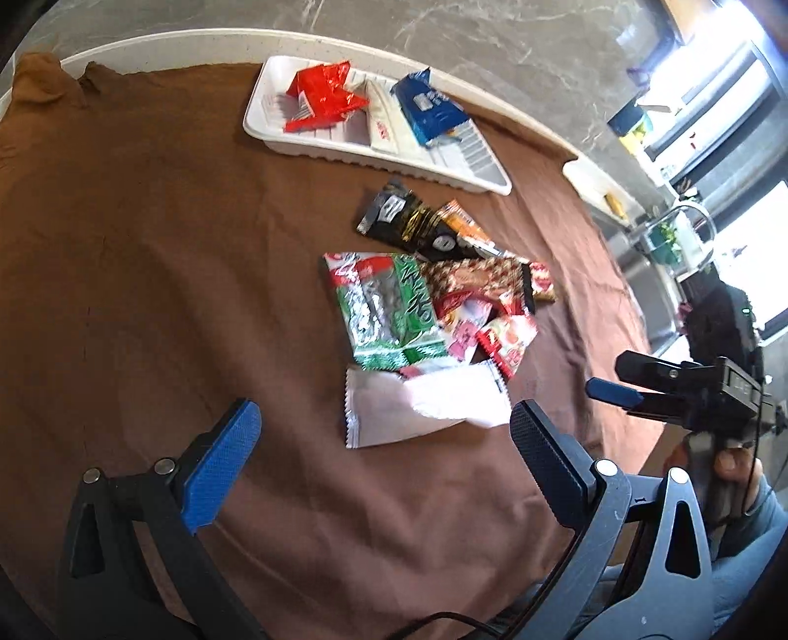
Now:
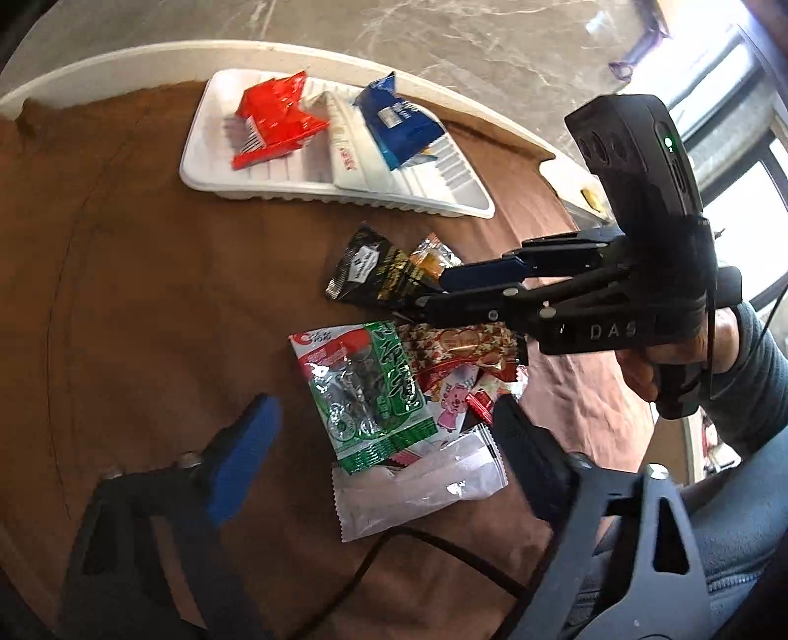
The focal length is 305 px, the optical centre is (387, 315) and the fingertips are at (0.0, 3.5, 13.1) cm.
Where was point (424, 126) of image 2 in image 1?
[452, 112]
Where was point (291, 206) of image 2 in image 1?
[333, 165]
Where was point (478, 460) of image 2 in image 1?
[485, 391]
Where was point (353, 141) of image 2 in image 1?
[389, 118]
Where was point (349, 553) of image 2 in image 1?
[353, 461]
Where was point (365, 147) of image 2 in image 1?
[399, 124]
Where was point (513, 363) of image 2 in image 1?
[519, 300]
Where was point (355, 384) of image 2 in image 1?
[377, 299]
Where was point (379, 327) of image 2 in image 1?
[401, 255]
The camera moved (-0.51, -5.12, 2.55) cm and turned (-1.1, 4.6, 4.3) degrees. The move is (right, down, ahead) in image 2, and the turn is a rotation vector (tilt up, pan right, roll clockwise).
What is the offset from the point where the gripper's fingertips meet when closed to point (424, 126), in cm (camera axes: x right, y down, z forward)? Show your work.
Match in image 1: (452, 112)
Lens distortion: too large to triangulate
Depth ≈ 21.6 cm
Right of the camera ≈ 3.1 cm
Down from the camera ≈ -15.7 cm
From the fingertips = (right, down, depth) − fingertips = (3.1, -15.7, 21.6) − (0.0, 3.5, 13.1) = (3.1, -19.2, 8.5) cm
Between the fingers? no
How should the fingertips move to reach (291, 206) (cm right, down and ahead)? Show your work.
Match in image 1: (333, 165)
Lens distortion: too large to triangulate
Depth ≈ 20.2 cm
Right of the camera ≈ -6.9 cm
Down from the camera ≈ -7.9 cm
From the fingertips = (right, down, depth) − fingertips = (-6.9, -7.9, 20.2) − (0.0, 3.5, 13.1) = (-6.9, -11.4, 7.1) cm
Between the fingers? no
